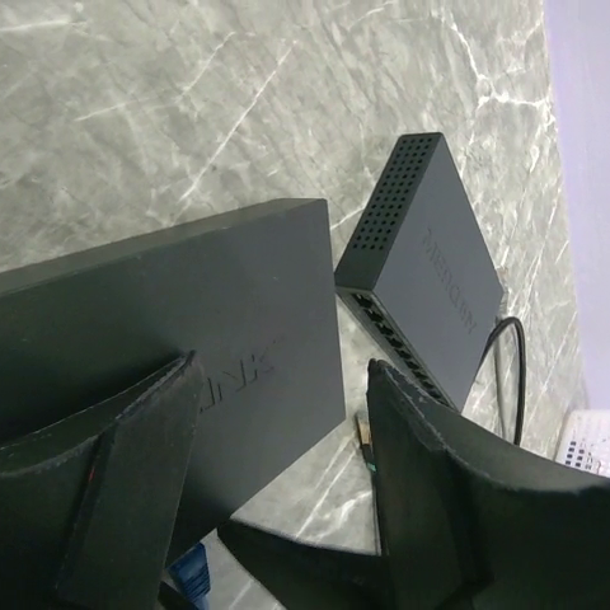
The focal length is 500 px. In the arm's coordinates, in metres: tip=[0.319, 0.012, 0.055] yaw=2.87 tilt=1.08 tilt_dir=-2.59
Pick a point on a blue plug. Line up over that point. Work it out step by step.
Blue plug: at (189, 572)
Going straight down, the gripper lands at: (228, 354)
Gap right in the picture ≈ -0.011 m
Gap up in the picture ≈ -0.080 m
Picture right, in the arm's axes = (cos(yaw), sin(yaw)) = (cos(2.87), sin(2.87)) = (-0.963, 0.268)
Picture up, in the arm's axes = (-sin(yaw), cos(yaw)) = (-0.268, -0.963)
Move = gap right · picture right + gap up · picture up = -0.011 · (-0.963, 0.268) + (-0.080) · (-0.268, -0.963) = (0.032, 0.074) m
New position = tip + move = (0.319, 0.012) + (0.032, 0.074) = (0.351, 0.086) m
Length of the move = √(0.032² + 0.074²) = 0.081 m
Lined up before the move (within 0.02 m)? 0.081 ≥ 0.02, so no
